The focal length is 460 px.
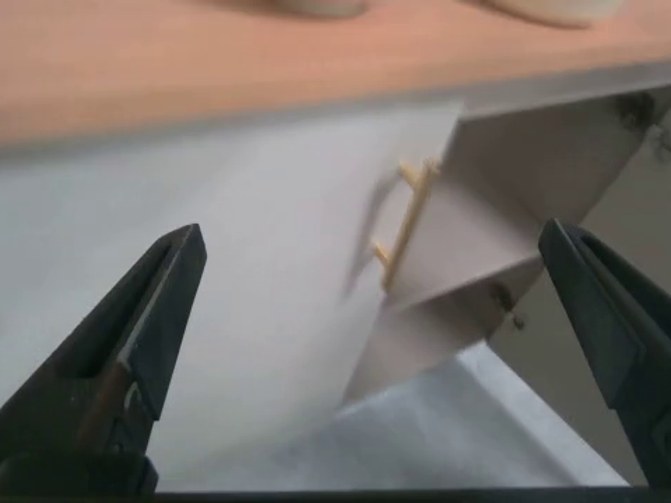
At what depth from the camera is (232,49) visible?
27.0 cm

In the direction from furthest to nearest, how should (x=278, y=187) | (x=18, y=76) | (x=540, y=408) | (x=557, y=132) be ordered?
(x=540, y=408)
(x=557, y=132)
(x=278, y=187)
(x=18, y=76)

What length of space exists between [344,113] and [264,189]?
7.4 cm

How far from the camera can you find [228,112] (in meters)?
0.255

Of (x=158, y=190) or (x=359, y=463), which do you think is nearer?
(x=158, y=190)

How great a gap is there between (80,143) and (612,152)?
714 mm

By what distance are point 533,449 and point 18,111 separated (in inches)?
42.99

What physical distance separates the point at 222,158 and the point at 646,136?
2.066ft

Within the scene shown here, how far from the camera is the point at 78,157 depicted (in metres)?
0.236

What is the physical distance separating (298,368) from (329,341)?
53 millimetres

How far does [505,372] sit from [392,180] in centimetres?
88.0

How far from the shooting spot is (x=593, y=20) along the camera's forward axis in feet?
1.249

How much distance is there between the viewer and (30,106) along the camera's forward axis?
0.709 feet

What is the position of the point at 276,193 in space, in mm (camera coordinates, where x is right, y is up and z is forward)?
(-42, 41, 327)

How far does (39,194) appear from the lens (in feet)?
0.786

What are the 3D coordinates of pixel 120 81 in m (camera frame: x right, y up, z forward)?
(-0.110, 0.087, 0.235)

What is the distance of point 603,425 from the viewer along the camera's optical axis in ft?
2.752

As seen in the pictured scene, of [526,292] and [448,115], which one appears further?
[526,292]

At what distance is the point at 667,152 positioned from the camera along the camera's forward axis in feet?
2.039

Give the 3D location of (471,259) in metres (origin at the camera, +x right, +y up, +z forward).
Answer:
(0.219, -0.012, 0.729)

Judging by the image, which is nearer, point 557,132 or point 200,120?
point 200,120

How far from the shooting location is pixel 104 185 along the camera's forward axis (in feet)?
0.832

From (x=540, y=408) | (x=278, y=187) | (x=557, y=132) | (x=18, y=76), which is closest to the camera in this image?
(x=18, y=76)
